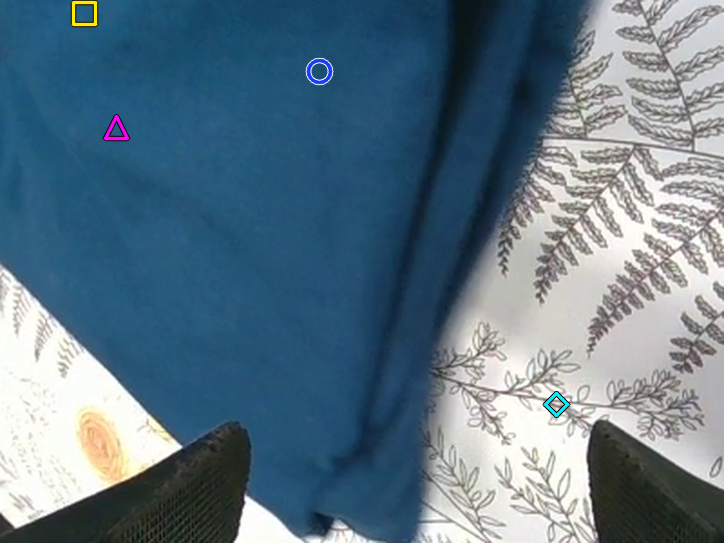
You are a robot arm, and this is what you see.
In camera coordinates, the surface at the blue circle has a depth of 17.3 centimetres.
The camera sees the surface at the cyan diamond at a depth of 18.4 centimetres.
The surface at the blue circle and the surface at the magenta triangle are 8.1 centimetres apart.
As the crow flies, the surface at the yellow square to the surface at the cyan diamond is 17.5 centimetres.
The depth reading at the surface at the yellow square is 22.0 centimetres.
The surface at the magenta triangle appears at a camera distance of 22.3 centimetres.
